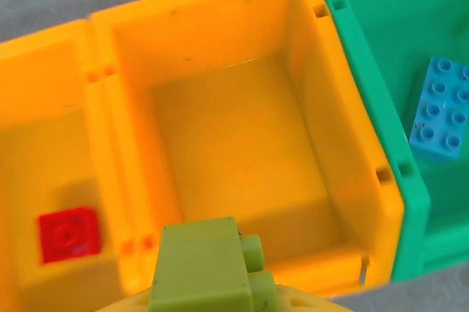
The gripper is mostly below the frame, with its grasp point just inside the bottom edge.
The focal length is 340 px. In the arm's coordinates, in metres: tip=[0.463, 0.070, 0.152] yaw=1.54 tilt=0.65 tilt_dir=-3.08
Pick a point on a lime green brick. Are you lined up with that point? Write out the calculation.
Lime green brick: pixel (203, 287)
Spot straight below the gripper: (244, 266)
Error right in the image ~ -0.002 m
Error up in the image ~ 0.009 m (as if seen from straight overhead; perspective puts the point's pixel below the landing spot)
Image right, in the arm's axes = (cos(yaw), sin(yaw)) = (cos(1.54), sin(1.54)) = (0.031, 1.000)
Image up, in the arm's axes = (-sin(yaw), cos(yaw)) = (-1.000, 0.031)
Move = error right * image right + error up * image up = -0.002 * (0.031, 1.000) + 0.009 * (-1.000, 0.031) = (-0.009, -0.002) m
Goal = tip + move = (0.463, 0.070) + (-0.009, -0.002) = (0.454, 0.068) m
Length of the move = sqrt((-0.009)**2 + (-0.002)**2) = 0.009 m
Lined up (within 0.02 m)? 0.009 < 0.02, so yes
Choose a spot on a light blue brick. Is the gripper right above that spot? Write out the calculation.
Light blue brick: pixel (443, 109)
Spot straight below the gripper: (244, 266)
Error right in the image ~ 0.129 m
Error up in the image ~ 0.098 m
Image right, in the arm's axes = (cos(yaw), sin(yaw)) = (cos(1.54), sin(1.54)) = (0.031, 1.000)
Image up, in the arm's axes = (-sin(yaw), cos(yaw)) = (-1.000, 0.031)
Move = error right * image right + error up * image up = 0.129 * (0.031, 1.000) + 0.098 * (-1.000, 0.031) = (-0.094, 0.132) m
Goal = tip + move = (0.463, 0.070) + (-0.094, 0.132) = (0.369, 0.202) m
Length of the move = sqrt((-0.094)**2 + 0.132**2) = 0.162 m
Lined up (within 0.02 m)? 0.162 >= 0.02, so no
